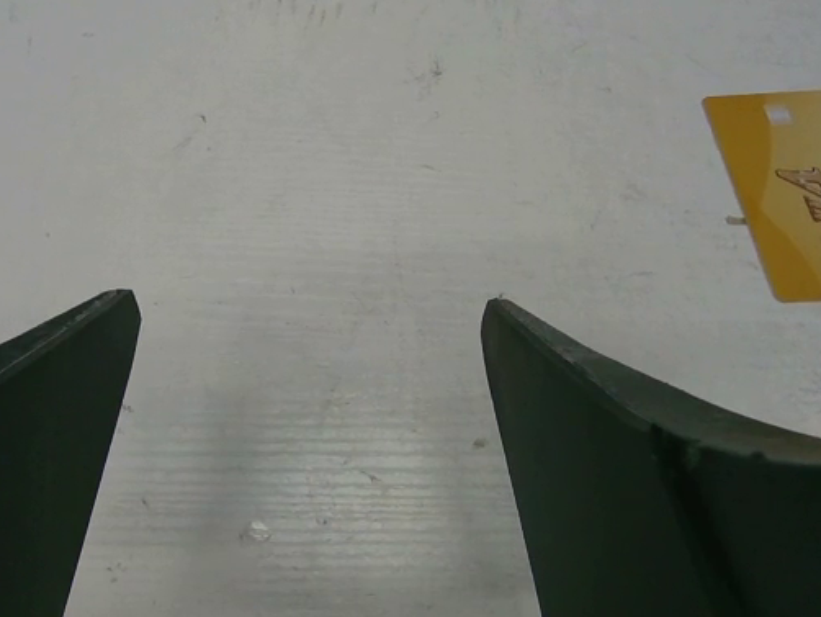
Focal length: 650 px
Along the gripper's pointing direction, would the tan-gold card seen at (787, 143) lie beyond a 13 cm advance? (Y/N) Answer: N.
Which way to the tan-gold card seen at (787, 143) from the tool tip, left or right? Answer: right
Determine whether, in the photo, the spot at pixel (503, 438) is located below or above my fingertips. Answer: Below.
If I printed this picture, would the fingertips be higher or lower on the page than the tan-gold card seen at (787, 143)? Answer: Lower.
